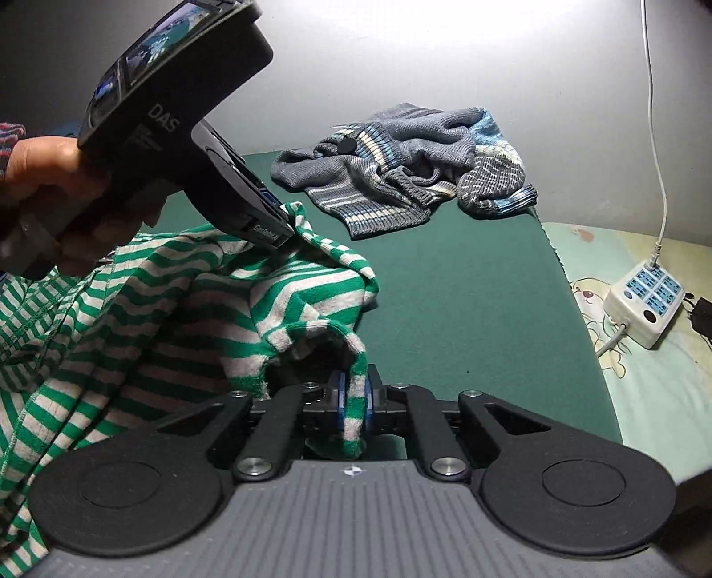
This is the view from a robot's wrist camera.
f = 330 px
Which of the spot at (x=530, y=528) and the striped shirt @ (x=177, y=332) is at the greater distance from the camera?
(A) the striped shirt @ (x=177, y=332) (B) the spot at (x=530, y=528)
A
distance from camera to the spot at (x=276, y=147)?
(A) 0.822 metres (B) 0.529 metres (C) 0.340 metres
B
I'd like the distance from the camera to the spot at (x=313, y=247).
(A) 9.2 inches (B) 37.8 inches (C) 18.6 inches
A
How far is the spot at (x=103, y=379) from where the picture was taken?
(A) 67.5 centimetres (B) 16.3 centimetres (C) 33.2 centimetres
B
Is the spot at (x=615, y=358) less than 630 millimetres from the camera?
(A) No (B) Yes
B
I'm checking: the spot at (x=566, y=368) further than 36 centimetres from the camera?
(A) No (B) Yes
A
